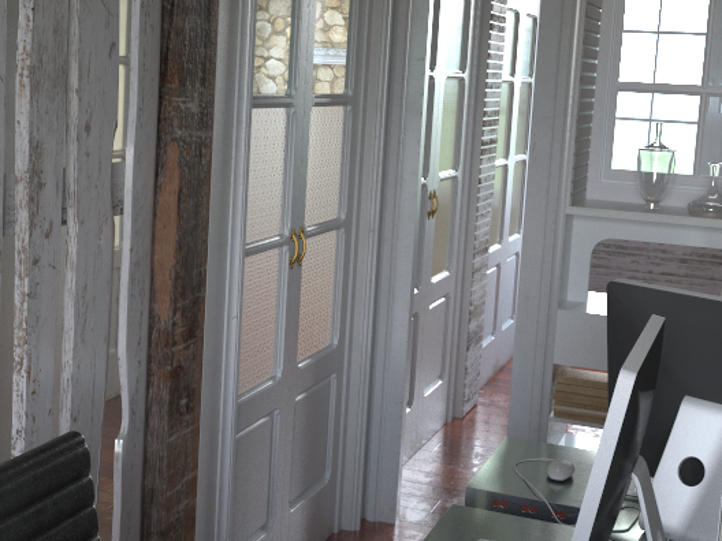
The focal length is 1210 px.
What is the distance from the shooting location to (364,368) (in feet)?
14.0

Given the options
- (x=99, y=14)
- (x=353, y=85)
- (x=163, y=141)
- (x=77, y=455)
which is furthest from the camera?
(x=353, y=85)

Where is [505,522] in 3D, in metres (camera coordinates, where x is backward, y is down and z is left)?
(-2.49, 0.51, -0.29)

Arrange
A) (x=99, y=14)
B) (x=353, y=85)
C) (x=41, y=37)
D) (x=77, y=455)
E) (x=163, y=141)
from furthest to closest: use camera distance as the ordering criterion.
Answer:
(x=353, y=85)
(x=163, y=141)
(x=99, y=14)
(x=41, y=37)
(x=77, y=455)

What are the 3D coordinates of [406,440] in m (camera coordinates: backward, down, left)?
(-5.13, 0.71, -0.19)

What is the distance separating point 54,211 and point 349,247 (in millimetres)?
1874

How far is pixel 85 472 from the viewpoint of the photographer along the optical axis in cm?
192

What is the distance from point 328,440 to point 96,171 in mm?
1925

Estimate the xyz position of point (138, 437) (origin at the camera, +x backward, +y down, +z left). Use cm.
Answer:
(-281, 39, 52)

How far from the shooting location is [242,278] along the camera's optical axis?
312 cm

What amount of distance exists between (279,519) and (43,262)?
168 centimetres

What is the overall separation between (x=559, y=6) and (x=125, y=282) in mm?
1992

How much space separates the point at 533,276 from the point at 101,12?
2.12 metres

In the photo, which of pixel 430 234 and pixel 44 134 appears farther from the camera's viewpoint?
pixel 430 234

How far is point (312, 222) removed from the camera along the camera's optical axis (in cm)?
381

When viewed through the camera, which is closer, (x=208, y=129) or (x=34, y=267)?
(x=34, y=267)

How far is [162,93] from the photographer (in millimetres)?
2744

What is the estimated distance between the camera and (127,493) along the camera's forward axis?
2.79 metres

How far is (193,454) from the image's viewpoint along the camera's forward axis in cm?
301

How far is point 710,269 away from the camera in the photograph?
25.1 feet

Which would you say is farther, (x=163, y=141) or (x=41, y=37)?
(x=163, y=141)

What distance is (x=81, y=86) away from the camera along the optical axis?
94.4 inches

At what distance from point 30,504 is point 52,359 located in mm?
672
